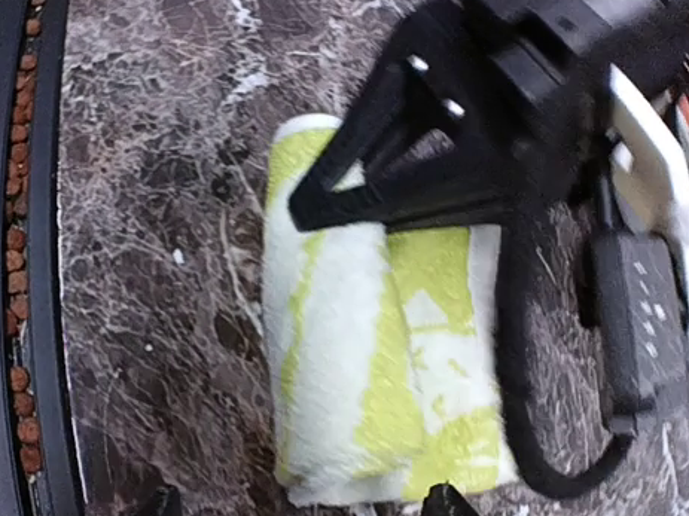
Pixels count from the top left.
Compared with the fingertips, the towel at pixel [378, 318] sits off to the side by 0.02 meters right.
Measured along the approach axis, the fingertips are short of the towel at pixel [378, 318] by 0.06 meters.
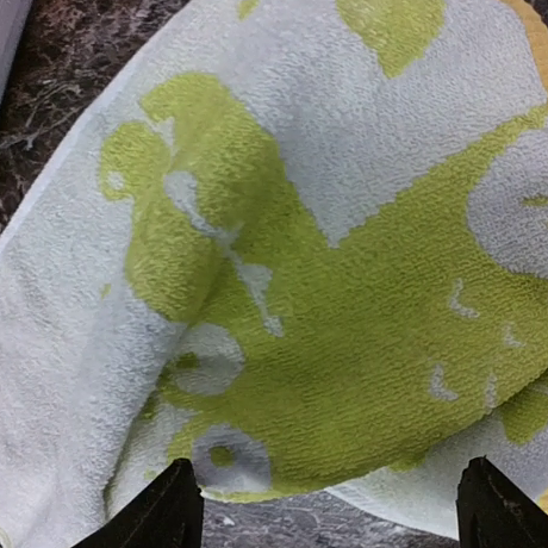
Measured along the approach axis, the fingertips are short of the towel at pixel [309, 262] by 0.04 meters.
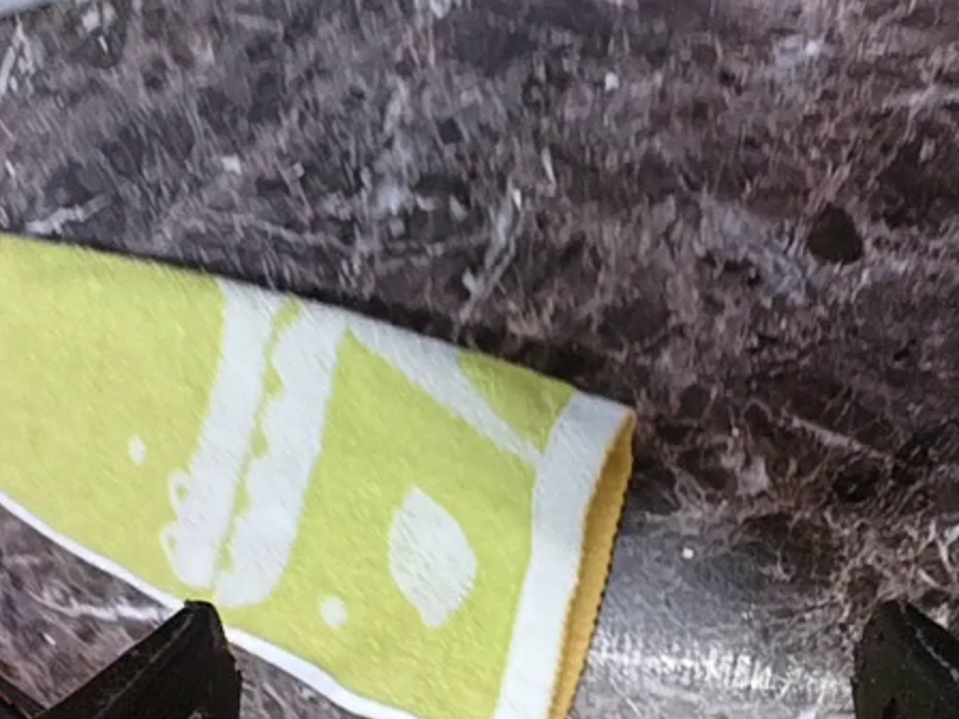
Measured along the approach axis, the fingertips are short of the towel at pixel [388, 501] by 0.10 meters.
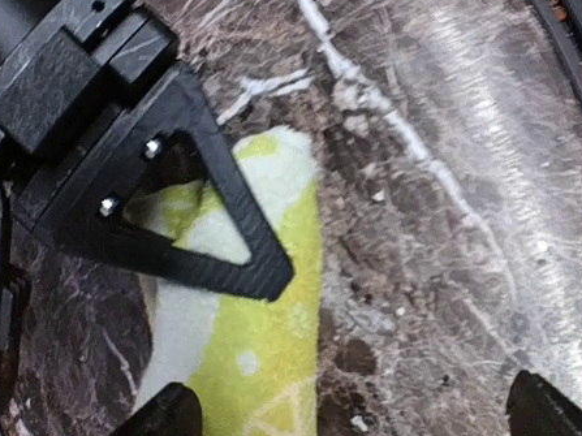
Measured along the approach axis, the fingertips are short of the towel at pixel [245, 353] by 0.03 meters.
